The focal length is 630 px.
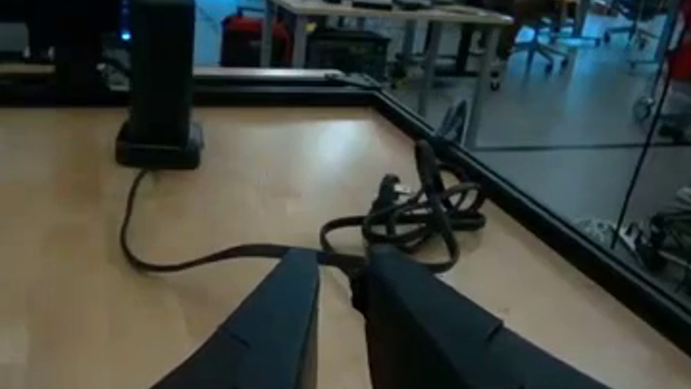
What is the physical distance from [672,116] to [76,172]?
463.2 cm

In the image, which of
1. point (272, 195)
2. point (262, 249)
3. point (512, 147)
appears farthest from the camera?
point (512, 147)

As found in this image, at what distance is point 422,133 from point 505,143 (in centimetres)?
310.9

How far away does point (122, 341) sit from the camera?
34.2 centimetres

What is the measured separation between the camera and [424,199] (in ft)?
1.719

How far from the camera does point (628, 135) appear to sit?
4106 mm

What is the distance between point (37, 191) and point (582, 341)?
0.416 m

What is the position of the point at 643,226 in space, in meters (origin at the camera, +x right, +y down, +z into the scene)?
(1.282, 0.134, 2.859)

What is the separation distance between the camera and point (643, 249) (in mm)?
2689

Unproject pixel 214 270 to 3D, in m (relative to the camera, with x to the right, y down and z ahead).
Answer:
(-0.091, 0.052, 0.425)

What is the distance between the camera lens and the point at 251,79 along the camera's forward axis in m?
0.810

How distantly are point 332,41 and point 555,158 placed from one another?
4.600 ft

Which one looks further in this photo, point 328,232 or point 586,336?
point 328,232

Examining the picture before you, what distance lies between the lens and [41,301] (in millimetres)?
361

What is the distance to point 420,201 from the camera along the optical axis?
0.516m

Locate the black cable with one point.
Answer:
(397, 224)

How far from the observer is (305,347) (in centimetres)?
6.9
